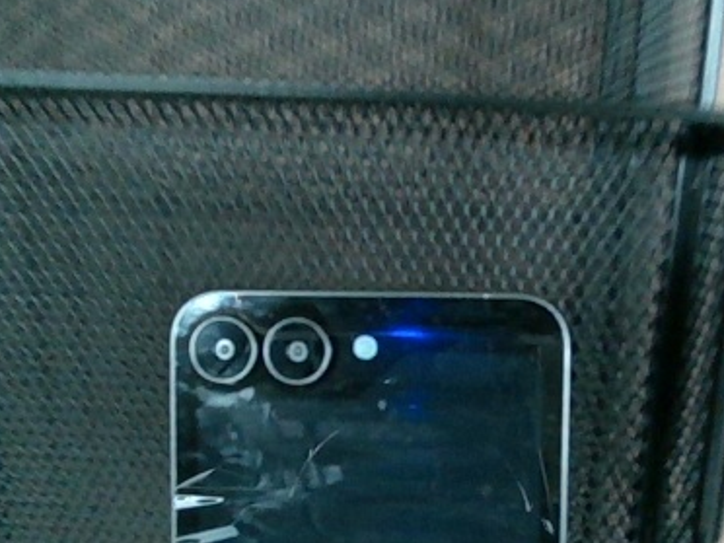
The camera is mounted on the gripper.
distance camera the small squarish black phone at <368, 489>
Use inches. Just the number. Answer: 5.6
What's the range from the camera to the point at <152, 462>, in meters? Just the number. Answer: 0.303
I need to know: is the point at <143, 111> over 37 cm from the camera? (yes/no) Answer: no
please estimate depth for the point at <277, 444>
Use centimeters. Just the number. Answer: 14.4
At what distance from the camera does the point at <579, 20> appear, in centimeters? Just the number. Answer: 25.7
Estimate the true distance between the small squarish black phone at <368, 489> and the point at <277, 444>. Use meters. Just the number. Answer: 0.019
